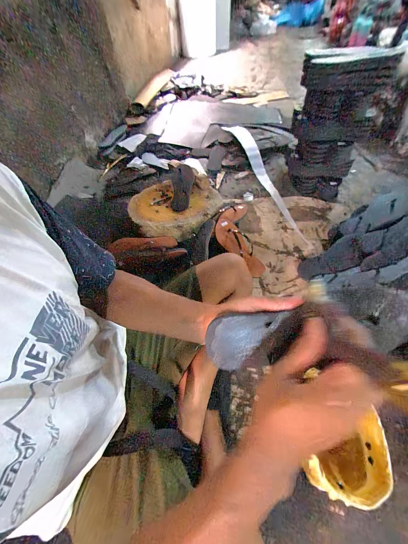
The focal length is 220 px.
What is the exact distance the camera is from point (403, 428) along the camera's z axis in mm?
450

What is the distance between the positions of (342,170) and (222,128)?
0.755 m

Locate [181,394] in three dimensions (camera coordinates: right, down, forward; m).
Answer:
(-0.044, 0.241, 0.434)

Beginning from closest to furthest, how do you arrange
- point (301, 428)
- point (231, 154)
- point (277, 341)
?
point (301, 428)
point (277, 341)
point (231, 154)

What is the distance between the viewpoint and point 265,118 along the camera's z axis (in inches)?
52.82

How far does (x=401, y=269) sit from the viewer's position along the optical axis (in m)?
0.575

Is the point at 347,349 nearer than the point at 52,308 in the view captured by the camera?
Yes

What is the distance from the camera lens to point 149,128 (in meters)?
1.408

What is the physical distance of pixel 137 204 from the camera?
897mm

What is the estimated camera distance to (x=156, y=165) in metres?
1.164

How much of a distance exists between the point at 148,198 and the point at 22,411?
834 mm

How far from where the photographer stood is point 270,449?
19.1cm

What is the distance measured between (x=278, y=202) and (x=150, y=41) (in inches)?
89.89

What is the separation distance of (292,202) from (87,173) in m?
1.035

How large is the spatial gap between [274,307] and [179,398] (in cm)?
28.9

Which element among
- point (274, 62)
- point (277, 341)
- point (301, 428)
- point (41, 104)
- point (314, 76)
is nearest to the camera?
point (301, 428)

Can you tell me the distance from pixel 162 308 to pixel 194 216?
53.1 cm

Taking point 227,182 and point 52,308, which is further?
point 227,182

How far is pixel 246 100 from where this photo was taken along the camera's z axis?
61.86 inches

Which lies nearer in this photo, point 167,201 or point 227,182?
point 167,201

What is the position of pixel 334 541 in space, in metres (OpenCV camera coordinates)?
(0.229, 0.471, 0.386)

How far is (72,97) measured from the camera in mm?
1055

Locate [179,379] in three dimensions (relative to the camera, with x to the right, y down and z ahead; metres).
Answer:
(-0.049, 0.217, 0.444)
